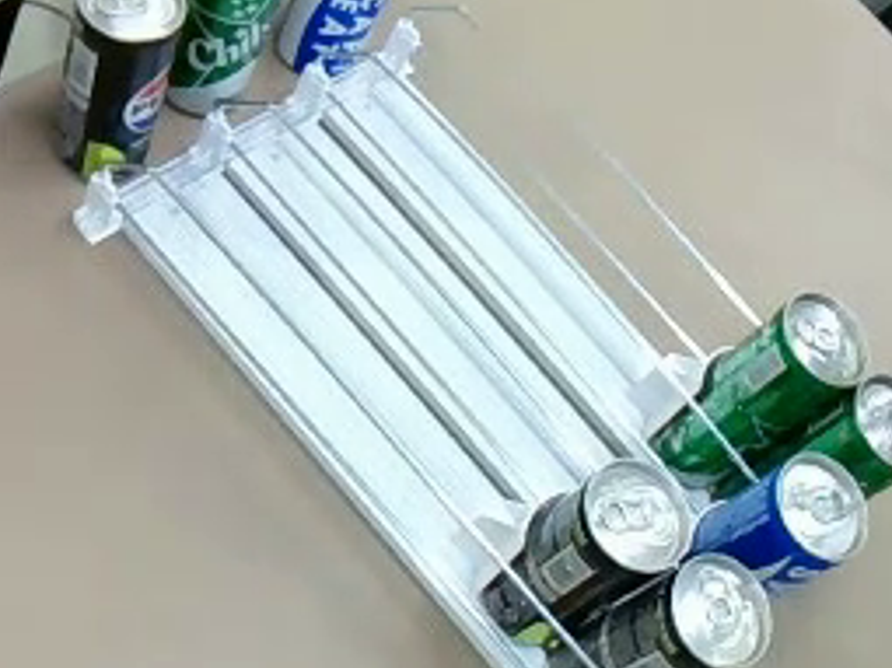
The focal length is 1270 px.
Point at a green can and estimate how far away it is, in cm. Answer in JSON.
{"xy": [778, 386], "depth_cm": 58.2}
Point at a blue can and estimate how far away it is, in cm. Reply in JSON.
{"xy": [792, 526], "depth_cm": 52.7}
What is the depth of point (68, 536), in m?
0.580
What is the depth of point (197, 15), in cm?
62.2
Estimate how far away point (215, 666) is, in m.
0.578
